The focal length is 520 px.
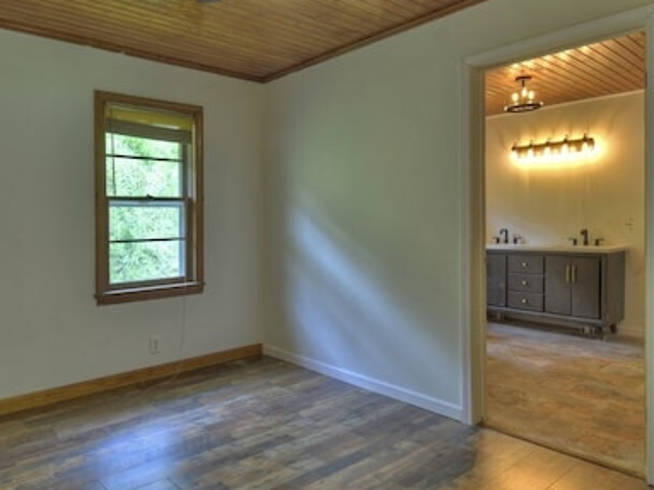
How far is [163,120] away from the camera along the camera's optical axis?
13.1ft

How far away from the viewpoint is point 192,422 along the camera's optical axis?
312 centimetres

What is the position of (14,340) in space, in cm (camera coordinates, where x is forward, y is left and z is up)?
(323, 207, -63)

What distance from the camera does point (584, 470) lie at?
264 centimetres

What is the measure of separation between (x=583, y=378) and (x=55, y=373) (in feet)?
12.9

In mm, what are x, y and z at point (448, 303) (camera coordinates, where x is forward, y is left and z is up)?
(3277, -743, -366)

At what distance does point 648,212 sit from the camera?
8.18 ft

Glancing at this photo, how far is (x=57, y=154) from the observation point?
341 centimetres

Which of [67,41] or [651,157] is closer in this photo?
[651,157]

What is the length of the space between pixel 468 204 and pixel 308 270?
5.14 feet

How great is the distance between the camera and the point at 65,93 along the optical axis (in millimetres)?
3439

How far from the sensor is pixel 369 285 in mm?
3775

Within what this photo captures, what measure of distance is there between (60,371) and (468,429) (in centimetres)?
273

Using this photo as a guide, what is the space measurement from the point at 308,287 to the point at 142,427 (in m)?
1.74

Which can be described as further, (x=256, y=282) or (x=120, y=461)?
(x=256, y=282)

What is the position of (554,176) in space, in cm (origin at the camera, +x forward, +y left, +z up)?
(630, -263, 79)

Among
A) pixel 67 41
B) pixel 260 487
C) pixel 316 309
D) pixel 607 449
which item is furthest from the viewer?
pixel 316 309

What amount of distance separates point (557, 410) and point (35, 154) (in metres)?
3.83

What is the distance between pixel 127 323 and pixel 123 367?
1.11 ft

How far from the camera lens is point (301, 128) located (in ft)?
14.1

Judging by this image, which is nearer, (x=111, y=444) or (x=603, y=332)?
(x=111, y=444)

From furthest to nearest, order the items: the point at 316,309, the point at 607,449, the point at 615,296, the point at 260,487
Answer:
the point at 615,296 → the point at 316,309 → the point at 607,449 → the point at 260,487

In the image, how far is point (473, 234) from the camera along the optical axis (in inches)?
124
